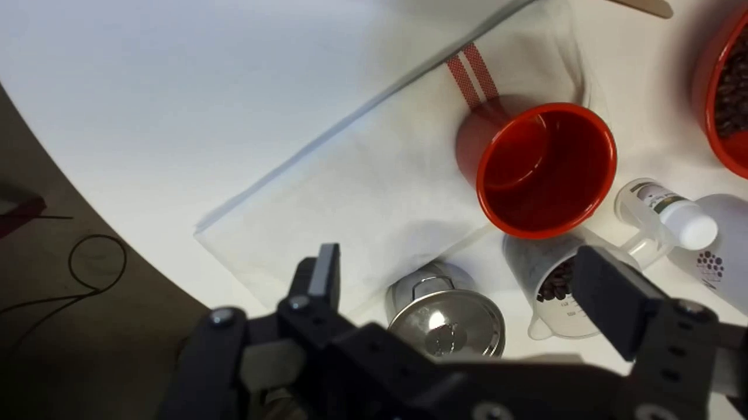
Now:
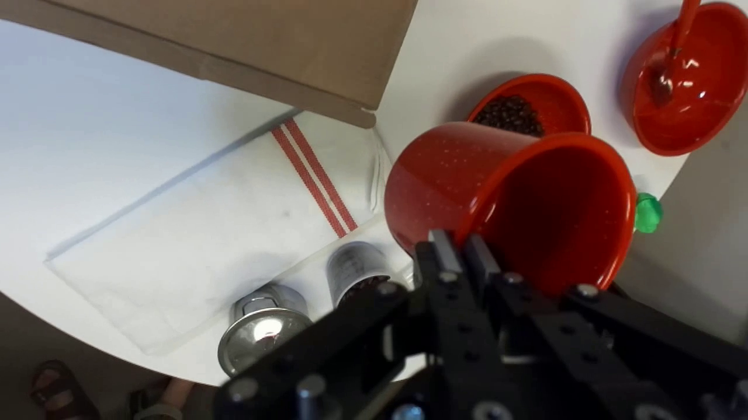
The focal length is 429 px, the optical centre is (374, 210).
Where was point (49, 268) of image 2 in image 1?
[199, 241]
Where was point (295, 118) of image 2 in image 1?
[477, 42]
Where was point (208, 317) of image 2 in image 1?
[365, 300]
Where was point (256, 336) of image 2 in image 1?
[430, 324]
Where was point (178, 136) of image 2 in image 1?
[333, 79]
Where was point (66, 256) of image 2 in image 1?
[216, 228]
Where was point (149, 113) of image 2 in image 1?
[300, 51]
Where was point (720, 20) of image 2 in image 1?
out of view
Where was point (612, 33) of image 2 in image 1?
out of view
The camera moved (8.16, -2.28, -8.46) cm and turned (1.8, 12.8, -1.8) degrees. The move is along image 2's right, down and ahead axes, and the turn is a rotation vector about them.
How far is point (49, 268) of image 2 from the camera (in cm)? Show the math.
Match in image 1: (199, 241)
Lens distortion: small
With the camera's turn undone = (199, 241) rotated by (-1.8, -12.8, 1.8) degrees = (72, 252)
Shift in x = 72 − 49 = 23 px
Pixels from centre = 72 − 374 = -302 px
Depth = (focal length × move right − pixels from centre × move ahead) ÷ shift = (429 × 8.16 − (-302) × (-8.46)) ÷ 23 = (3500.64 − 2554.92) ÷ 23 = 945.72 ÷ 23 = 41.1 cm
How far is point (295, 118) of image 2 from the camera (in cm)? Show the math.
Match in image 1: (477, 42)
Lens distortion: small
With the camera's turn undone = (477, 42) rotated by (-1.8, -12.8, 1.8) degrees = (383, 64)
Shift in x = 383 − 295 = 88 px
Pixels from centre = 383 − 374 = 9 px
Depth = (focal length × move right − pixels from centre × move ahead) ÷ shift = (429 × 8.16 − 9 × (-8.46)) ÷ 88 = (3500.64 − (-76.14)) ÷ 88 = 3576.78 ÷ 88 = 40.6 cm
